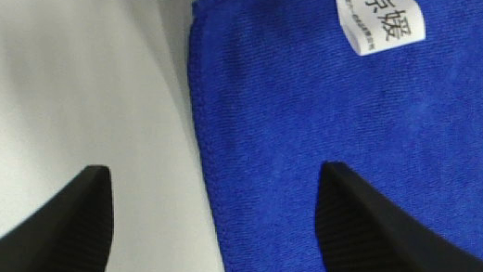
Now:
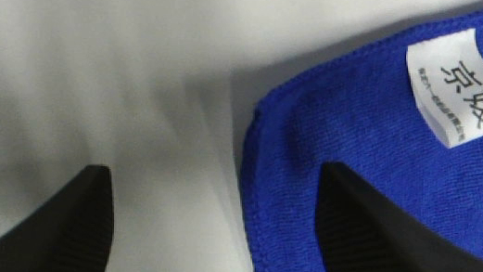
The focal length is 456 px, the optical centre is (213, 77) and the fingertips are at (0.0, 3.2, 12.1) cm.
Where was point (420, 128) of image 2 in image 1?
[346, 47]
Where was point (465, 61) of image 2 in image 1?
out of view
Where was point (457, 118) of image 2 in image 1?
[369, 31]
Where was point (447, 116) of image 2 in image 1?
[361, 29]
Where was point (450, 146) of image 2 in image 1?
[361, 53]
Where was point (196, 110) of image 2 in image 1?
[152, 10]
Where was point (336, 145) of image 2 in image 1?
[270, 52]
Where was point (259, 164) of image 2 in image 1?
[204, 63]
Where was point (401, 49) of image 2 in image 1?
out of view
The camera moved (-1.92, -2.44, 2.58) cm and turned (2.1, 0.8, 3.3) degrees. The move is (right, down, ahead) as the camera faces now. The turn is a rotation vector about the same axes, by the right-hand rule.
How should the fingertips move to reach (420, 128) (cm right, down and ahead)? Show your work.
In image 1: (346, 47)
Lens distortion: small
With the camera's turn undone = (346, 47) rotated by (-2.1, -0.8, -3.3) degrees = (337, 56)
Shift in x = 337 − 420 = -83 px
Pixels from centre = 337 − 213 = 124 px
Depth = (focal length × move right − pixels from centre × move ahead) ÷ shift = (456 × (-1.92) − 124 × 2.58) ÷ (-83) = (-875.52 − 319.92) ÷ (-83) = -1195.44 ÷ (-83) = 14.4 cm
Right of the camera = (x − centre x) × depth ÷ focal length = (420 − 213) × 14.4 ÷ 456 = 6.5 cm
Down from the camera = (y − centre y) × depth ÷ focal length = (128 − 77) × 14.4 ÷ 456 = 1.6 cm
From the fingertips = (right, down, depth) − fingertips = (6.5, 1.6, 14.4) − (0.0, 3.2, 12.1) = (6.5, -1.6, 2.3) cm
Between the fingers? no
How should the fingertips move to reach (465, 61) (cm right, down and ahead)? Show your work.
In image 1: out of view, so can't triangulate
Estimated depth ≈ 13.9 cm
Right of the camera = (x − centre x) × depth ÷ focal length = (465 − 213) × 13.9 ÷ 456 = 7.7 cm
Down from the camera = (y − centre y) × depth ÷ focal length = (61 − 77) × 13.9 ÷ 456 = -0.5 cm
From the fingertips = (right, down, depth) − fingertips = (7.7, -0.5, 13.9) − (0.0, 3.2, 12.1) = (7.7, -3.7, 1.8) cm
Between the fingers? no
